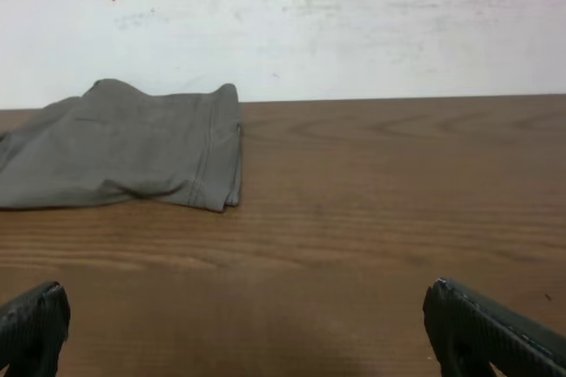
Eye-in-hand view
end effector lateral offset to the grey cloth located at (118, 146) = left: 149 millimeters
remaining stroke from fingertips to the grey cloth located at (118, 146) = 334 millimeters
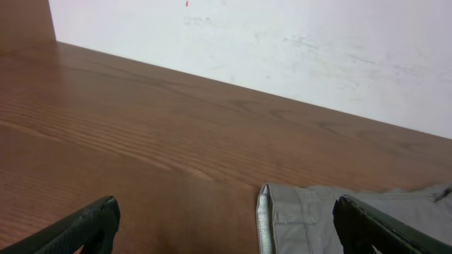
end effector lateral offset to the grey cloth located at (294, 212) = right: 85 millimeters
remaining stroke from fingertips to the grey cloth located at (294, 212) = 143 millimeters
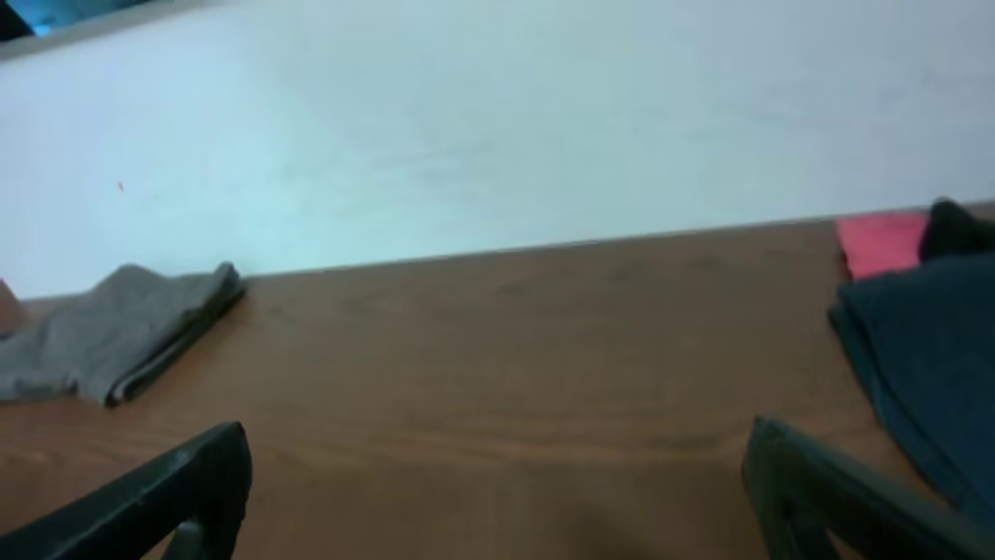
end effector lateral offset to the blue cloth located at (913, 318) = right: 293 millimeters
remaining stroke from fingertips to the blue cloth located at (913, 318) = 237 millimeters
